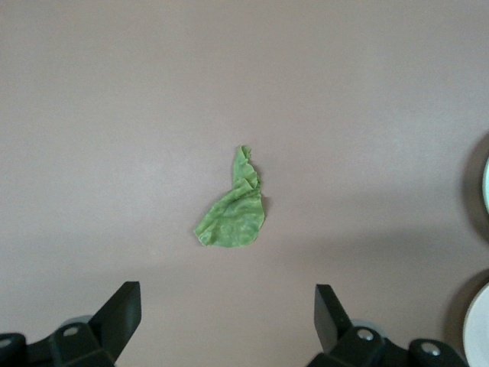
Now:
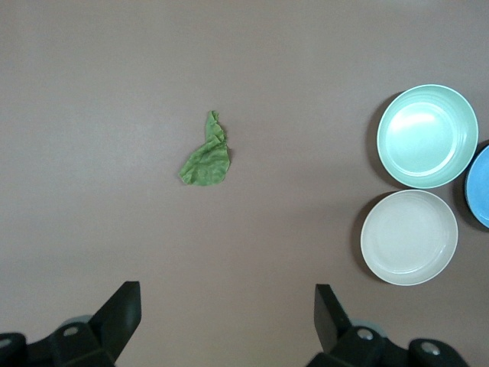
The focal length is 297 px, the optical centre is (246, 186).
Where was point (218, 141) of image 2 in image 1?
[250, 187]
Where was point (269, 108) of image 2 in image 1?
[320, 143]
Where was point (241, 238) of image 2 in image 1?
[278, 325]
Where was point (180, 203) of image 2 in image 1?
[195, 271]
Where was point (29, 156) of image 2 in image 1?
[9, 202]
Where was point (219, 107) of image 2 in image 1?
[252, 141]
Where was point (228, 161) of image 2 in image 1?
[263, 215]
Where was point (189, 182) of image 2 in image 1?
[209, 242]
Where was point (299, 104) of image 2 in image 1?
[364, 136]
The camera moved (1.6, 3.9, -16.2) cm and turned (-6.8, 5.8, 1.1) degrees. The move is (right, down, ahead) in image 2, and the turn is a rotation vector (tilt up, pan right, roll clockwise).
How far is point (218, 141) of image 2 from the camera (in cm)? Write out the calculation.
Match in image 1: (250, 187)
Lens distortion: small
With the camera's turn undone = (250, 187) rotated by (6.8, -5.8, -1.1) degrees = (219, 152)
Disparity in y = 152 − 141 = 11 px
Pixels from centre = 152 − 186 = -34 px
Depth = (focal length × move down − pixels from centre × move ahead) ÷ disparity = (297 × 3.9 − (-34) × (-16.2)) ÷ 11 = (1158.3 − 550.8) ÷ 11 = 607.5 ÷ 11 = 55.2 cm
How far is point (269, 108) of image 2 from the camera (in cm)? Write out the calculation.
Match in image 1: (320, 143)
Lens distortion: small
With the camera's turn undone = (320, 143) rotated by (6.8, -5.8, -1.1) degrees = (289, 106)
Disparity in x = 289 − 269 = 20 px
Pixels from centre = 289 − 246 = 43 px
Depth = (focal length × move right − pixels from centre × move ahead) ÷ disparity = (297 × 1.6 − 43 × (-16.2)) ÷ 20 = (475.2 − (-696.6)) ÷ 20 = 1171.8 ÷ 20 = 58.6 cm
